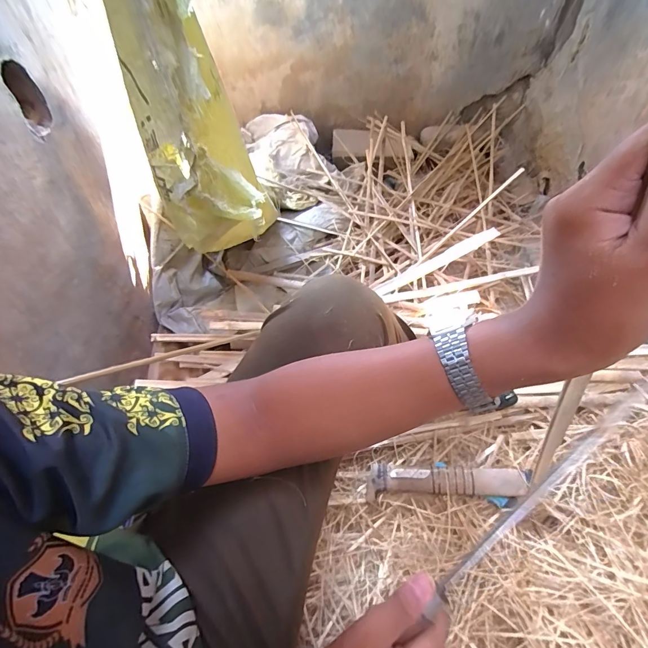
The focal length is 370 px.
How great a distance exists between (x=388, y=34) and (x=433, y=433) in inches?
45.89

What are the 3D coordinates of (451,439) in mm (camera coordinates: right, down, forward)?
(252, 230, 735)

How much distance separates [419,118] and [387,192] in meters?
0.366

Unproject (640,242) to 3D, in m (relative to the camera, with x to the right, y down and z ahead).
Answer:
(0.140, -0.036, 0.164)

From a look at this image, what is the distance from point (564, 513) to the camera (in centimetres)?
62.6

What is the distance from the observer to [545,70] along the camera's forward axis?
3.892 feet

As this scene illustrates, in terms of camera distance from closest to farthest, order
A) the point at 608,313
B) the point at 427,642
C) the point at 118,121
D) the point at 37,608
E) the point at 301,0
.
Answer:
the point at 608,313 → the point at 37,608 → the point at 427,642 → the point at 118,121 → the point at 301,0

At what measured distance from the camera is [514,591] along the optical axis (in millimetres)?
528

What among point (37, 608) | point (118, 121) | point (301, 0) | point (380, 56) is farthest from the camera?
point (380, 56)

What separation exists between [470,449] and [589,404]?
254mm

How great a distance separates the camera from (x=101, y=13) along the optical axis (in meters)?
0.561

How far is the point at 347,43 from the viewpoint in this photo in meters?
1.150

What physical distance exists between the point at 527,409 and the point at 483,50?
43.57 inches

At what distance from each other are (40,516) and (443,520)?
1.997 feet

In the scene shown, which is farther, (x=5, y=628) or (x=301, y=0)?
(x=301, y=0)

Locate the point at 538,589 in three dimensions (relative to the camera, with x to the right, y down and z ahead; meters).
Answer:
(0.311, 0.384, 0.536)

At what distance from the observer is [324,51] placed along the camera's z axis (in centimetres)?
116.4

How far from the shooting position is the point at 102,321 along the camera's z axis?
2.374ft

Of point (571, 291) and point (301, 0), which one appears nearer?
point (571, 291)

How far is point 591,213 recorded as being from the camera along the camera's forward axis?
177 mm

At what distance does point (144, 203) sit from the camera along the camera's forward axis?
89.3cm

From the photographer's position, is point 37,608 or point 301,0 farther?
point 301,0

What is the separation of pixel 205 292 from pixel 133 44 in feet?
1.796
